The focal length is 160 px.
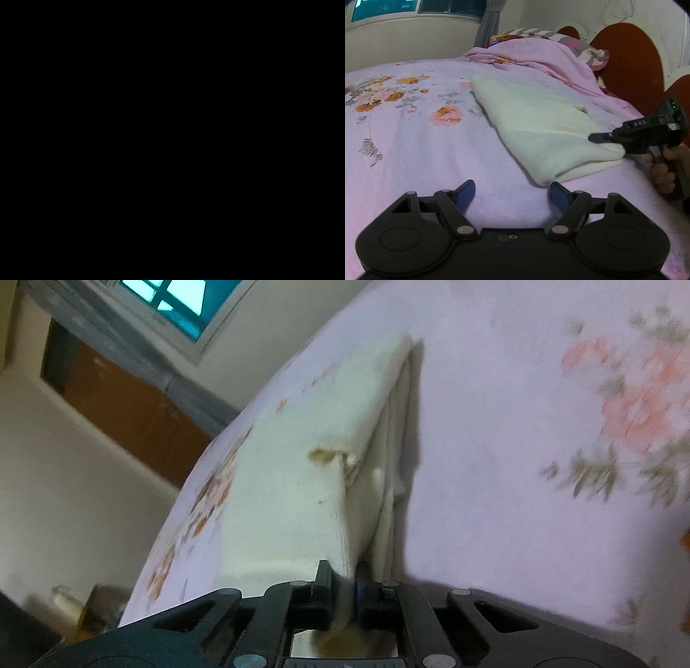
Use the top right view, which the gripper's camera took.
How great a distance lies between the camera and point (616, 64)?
0.791 m

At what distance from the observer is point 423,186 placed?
0.377 feet

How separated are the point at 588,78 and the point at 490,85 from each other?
2.074 feet

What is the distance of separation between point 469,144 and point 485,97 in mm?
104

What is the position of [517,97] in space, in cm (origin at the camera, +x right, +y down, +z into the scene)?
(0.5, -7.5, 24.2)

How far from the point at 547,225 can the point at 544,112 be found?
0.161m

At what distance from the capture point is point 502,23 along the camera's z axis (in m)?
1.451

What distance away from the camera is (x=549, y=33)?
759 millimetres

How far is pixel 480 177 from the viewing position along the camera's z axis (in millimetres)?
143

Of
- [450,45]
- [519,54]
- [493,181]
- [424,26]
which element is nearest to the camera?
[493,181]

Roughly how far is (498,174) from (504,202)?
0.033 m

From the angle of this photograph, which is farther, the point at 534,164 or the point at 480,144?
the point at 480,144

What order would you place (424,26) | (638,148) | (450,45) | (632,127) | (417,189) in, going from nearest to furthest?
(417,189), (632,127), (638,148), (424,26), (450,45)

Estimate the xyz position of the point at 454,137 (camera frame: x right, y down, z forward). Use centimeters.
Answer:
(-7.2, -1.0, 18.4)

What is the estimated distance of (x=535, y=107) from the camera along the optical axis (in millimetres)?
232

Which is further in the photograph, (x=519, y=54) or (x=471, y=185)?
(x=519, y=54)

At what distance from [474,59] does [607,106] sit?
0.739 m

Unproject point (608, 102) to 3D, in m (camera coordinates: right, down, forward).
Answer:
(0.465, -0.215, 0.669)

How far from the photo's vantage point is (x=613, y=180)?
0.567 feet

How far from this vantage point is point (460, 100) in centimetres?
27.8

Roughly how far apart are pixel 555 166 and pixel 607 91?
40.20 inches

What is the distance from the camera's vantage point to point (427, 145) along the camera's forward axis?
0.158m

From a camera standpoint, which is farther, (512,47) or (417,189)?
(512,47)
